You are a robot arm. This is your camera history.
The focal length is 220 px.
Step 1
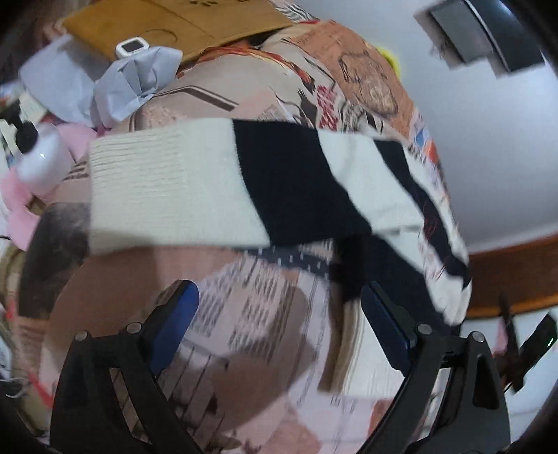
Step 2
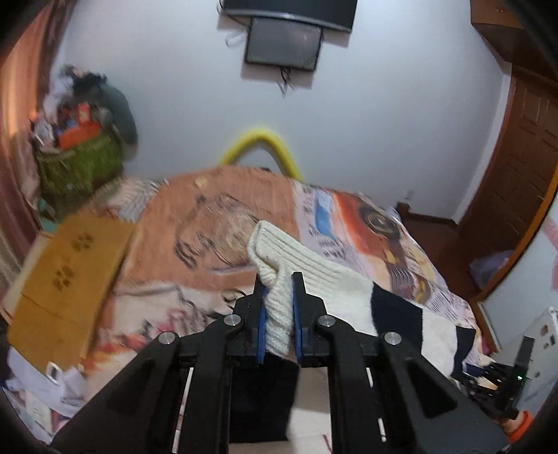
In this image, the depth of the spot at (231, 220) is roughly 51.9 centimeters.
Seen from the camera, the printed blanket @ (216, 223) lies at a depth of 51.3 centimeters.
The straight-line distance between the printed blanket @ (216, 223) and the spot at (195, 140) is 96.0 centimeters.
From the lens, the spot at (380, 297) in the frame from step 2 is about 15.1 centimeters away.
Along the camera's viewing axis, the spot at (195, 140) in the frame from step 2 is 121.4 centimeters out.
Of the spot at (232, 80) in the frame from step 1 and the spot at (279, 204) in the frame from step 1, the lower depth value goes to the spot at (279, 204) in the frame from step 1.
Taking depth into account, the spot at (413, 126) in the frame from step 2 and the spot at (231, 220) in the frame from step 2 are 146.4 centimeters apart.
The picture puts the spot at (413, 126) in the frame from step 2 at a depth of 121.0 centimeters.
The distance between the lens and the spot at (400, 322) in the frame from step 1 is 6.9 centimeters.
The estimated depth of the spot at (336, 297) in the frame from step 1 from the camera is 15.2 centimeters.
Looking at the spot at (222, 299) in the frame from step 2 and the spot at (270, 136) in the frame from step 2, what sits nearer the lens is the spot at (222, 299) in the frame from step 2.
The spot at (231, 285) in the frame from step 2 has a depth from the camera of 42.4 centimeters.
